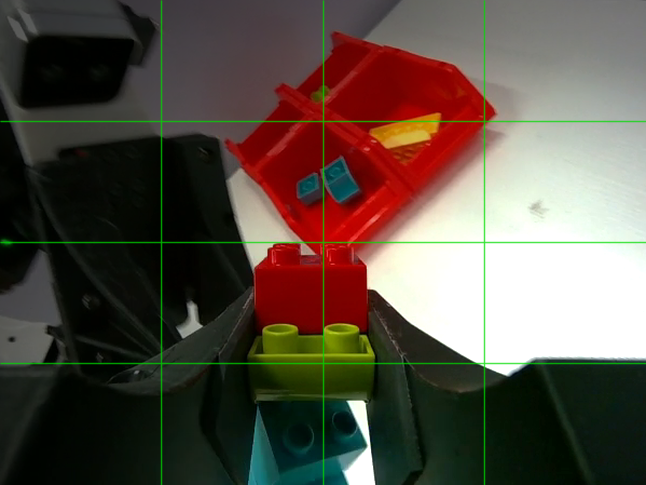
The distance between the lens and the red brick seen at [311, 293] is 117 millimeters.
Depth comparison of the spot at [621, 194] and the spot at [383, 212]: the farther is the spot at [383, 212].
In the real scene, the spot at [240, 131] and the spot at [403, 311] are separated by 497 millimeters, point to point.
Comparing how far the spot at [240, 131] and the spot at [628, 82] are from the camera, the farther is the spot at [240, 131].
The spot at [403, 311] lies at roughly 410 millimeters from the camera.
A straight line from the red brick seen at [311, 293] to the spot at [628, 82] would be 442 millimeters long.
